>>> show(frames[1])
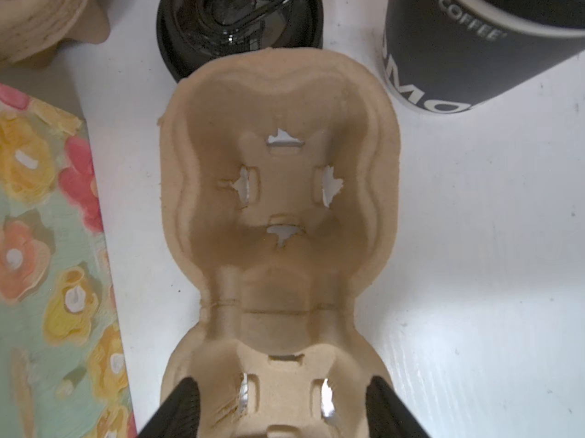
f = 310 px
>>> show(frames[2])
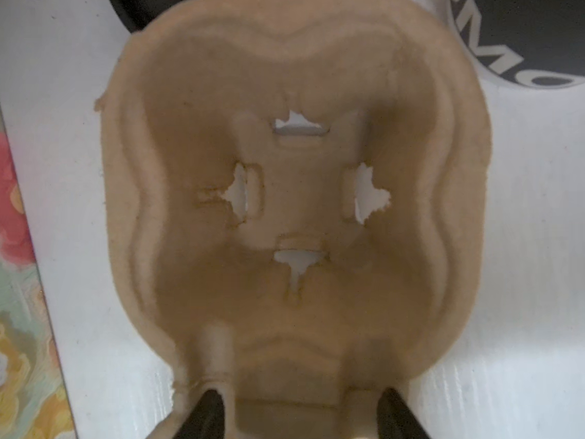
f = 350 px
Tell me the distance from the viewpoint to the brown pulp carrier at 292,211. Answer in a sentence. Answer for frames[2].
I'd say 123 mm.
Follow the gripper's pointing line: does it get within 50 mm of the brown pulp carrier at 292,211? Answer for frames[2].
Yes
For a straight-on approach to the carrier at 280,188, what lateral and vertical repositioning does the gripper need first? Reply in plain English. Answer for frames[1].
1 mm to the right and 28 mm up, then it's aligned.
